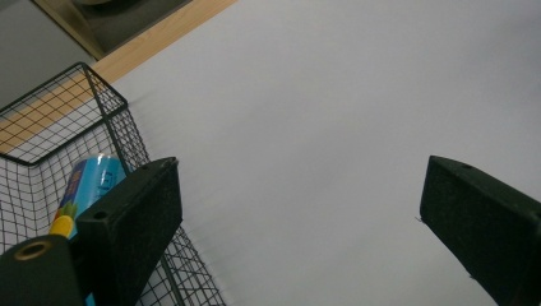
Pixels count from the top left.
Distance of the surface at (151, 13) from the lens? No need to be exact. roughly 58 in
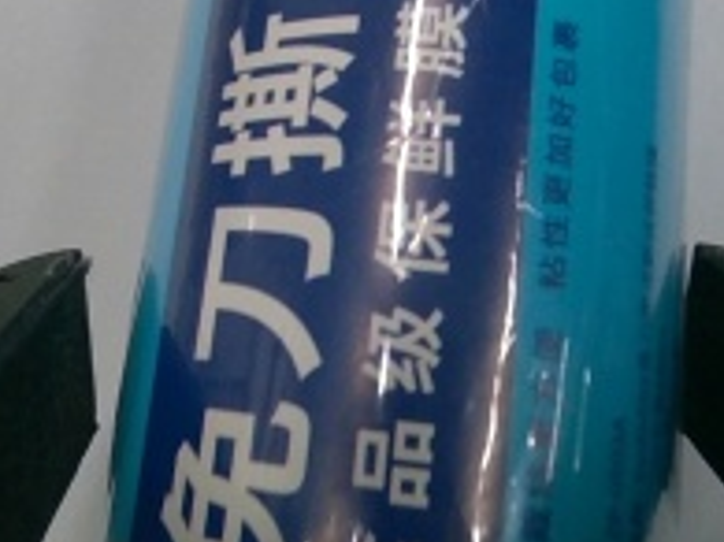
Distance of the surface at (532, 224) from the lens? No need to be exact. roughly 3 in
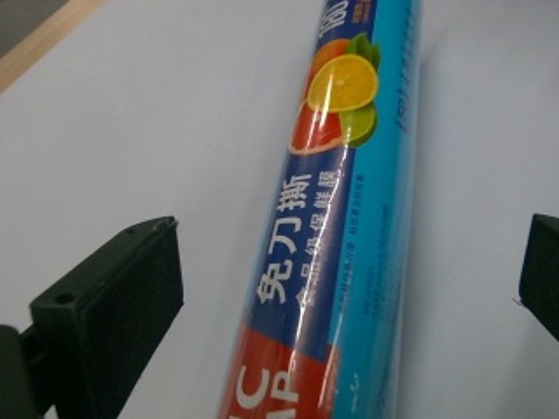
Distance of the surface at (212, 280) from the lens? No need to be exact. roughly 8 in
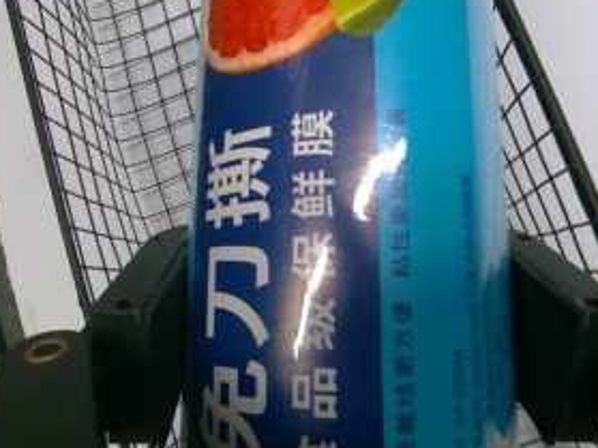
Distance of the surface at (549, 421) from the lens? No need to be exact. roughly 3 in
